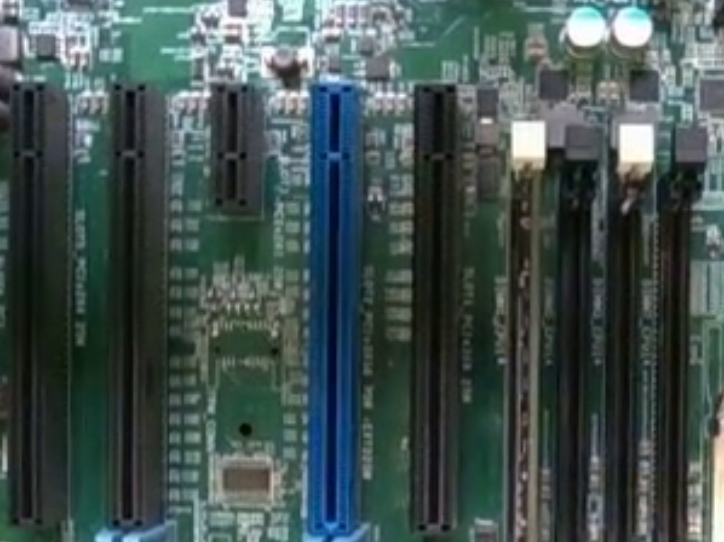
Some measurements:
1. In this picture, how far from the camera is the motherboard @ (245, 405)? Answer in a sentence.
I'd say 0.203 meters.
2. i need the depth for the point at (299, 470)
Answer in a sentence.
It's 0.200 meters away.
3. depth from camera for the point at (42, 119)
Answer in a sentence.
The depth is 0.202 meters.
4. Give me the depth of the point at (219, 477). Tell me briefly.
Maybe 0.202 meters.
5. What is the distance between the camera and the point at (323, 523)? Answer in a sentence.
I'd estimate 0.188 meters.
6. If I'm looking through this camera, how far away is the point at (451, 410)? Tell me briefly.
Depth: 0.192 meters.
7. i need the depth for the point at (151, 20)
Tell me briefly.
About 0.212 meters from the camera.
